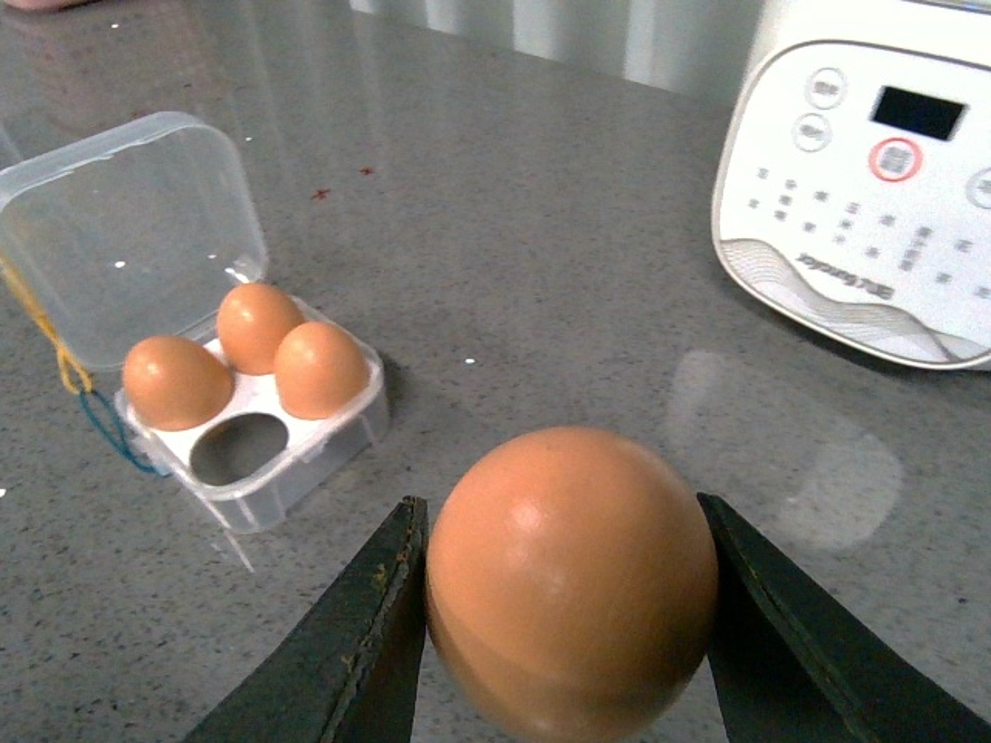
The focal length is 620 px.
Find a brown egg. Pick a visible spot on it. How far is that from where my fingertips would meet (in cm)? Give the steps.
Where the fingertips would meet: at (545, 517), depth: about 10.0 cm
Brown egg: at (573, 573), depth: about 7.7 cm
Ahead = object depth - fingertip depth = 7.7 - 10.0 = -2.3 cm
Right of the fingertips: about 0.2 cm
Down from the fingertips: about 0.2 cm
Distance = sqrt(ahead^2 + right^2 + down^2) = sqrt((-2.3)^2 + 0.2^2 + 0.2^2) = 2.3 cm
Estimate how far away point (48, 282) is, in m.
0.246
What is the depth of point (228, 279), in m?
0.321
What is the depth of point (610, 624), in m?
0.076
